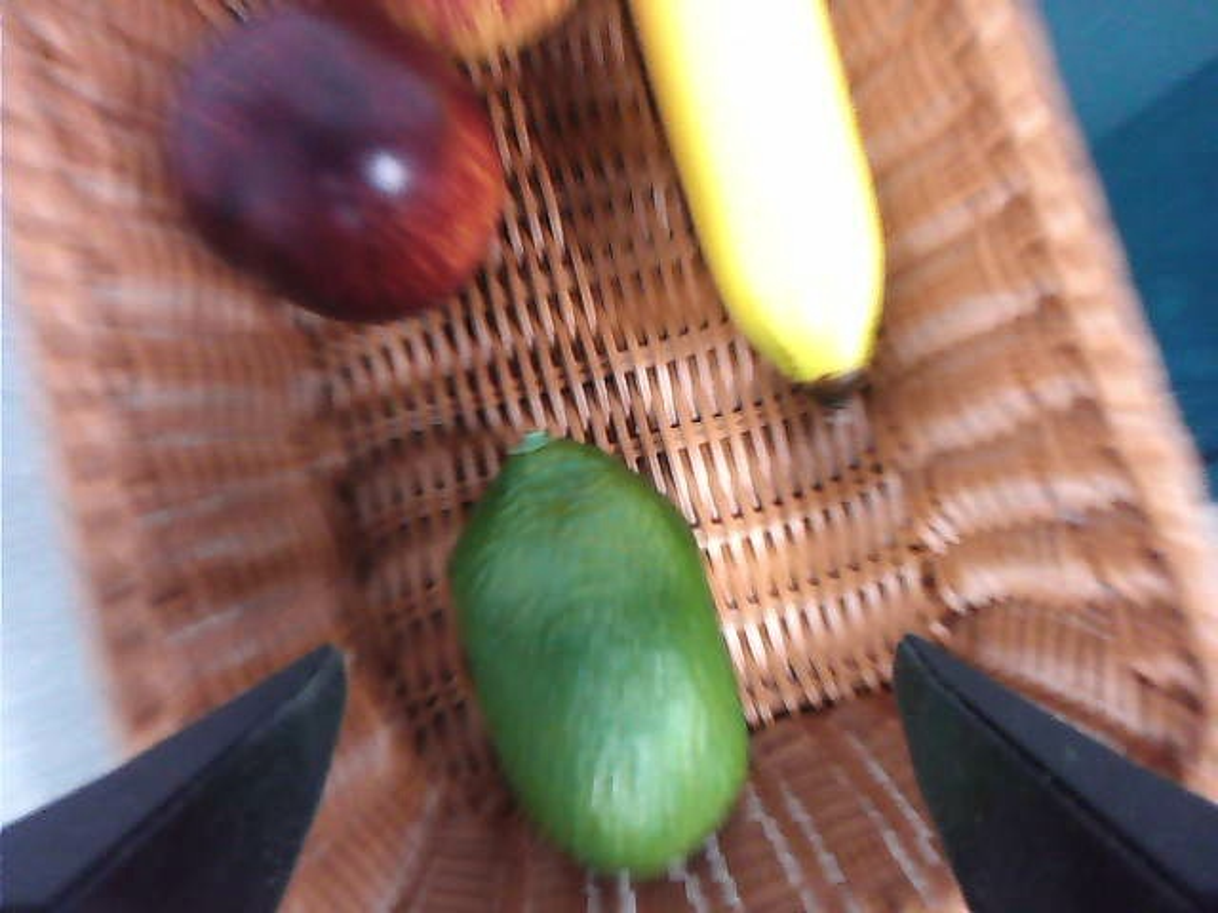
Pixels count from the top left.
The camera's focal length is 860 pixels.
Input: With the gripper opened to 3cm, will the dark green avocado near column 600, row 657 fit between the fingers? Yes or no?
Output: no
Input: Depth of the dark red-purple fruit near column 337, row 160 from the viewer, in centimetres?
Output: Close to 16.0cm.
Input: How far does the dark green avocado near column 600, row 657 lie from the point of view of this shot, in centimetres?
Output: Its depth is about 15.6cm.
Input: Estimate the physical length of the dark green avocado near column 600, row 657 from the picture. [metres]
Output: 0.089m.
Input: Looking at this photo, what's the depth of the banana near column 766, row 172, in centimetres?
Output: Its depth is about 18.4cm.
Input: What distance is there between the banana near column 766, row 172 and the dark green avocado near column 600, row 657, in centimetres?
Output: roughly 10.6cm
